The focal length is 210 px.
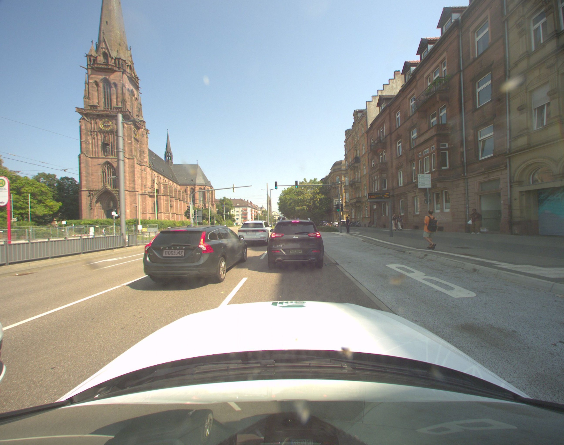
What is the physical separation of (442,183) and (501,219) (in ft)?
15.3

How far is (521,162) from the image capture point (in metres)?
12.0

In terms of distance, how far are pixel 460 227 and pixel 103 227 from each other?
61.4 metres

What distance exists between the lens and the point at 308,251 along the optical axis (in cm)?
639

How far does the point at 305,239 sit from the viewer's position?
641 centimetres

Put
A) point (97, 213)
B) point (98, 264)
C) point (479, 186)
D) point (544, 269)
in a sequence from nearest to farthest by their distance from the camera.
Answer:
1. point (544, 269)
2. point (98, 264)
3. point (479, 186)
4. point (97, 213)

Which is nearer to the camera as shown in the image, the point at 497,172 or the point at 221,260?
the point at 221,260

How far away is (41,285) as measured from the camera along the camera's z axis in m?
5.89

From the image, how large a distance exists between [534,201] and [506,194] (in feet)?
3.95

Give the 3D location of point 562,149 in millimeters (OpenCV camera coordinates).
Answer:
(13451, -3443, 10276)

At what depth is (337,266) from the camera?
7.17m

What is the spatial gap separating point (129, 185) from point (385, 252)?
69.1 meters

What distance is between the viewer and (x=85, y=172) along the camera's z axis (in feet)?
180

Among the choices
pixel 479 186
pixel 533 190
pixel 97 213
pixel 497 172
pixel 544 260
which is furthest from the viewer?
pixel 97 213

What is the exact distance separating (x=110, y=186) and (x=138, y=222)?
20833 mm

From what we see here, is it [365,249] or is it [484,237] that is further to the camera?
[484,237]

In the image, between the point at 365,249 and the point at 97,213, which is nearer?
the point at 365,249

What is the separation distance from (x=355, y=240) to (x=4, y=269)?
16664mm

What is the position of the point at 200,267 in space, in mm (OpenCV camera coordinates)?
(-1975, 1070, 4904)

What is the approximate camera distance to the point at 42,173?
61583 millimetres

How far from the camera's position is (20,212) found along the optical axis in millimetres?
40938

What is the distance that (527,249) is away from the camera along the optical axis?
7999 millimetres

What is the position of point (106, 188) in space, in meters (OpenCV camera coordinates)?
(-47.60, -8.63, 55.86)
